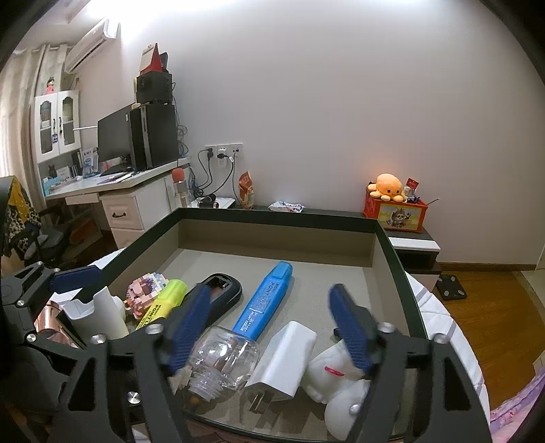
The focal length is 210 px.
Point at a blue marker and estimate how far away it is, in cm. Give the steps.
Position in the image: (269, 294)
Opposite edges: (254, 293), (277, 307)
Size in pixels = √((277 − 254)² + (307 − 293)²) = 27 px
Physical size ≈ 2.5 cm
Distance from the camera = focal length × physical size / size in pixels = 210 × 2.5 / 27 = 19.4 cm
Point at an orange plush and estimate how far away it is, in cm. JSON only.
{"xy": [388, 188], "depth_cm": 87.4}
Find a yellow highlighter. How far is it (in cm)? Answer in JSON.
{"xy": [171, 297], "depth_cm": 16.5}
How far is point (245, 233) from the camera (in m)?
0.27
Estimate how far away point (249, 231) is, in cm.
27.2
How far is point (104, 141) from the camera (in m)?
1.11
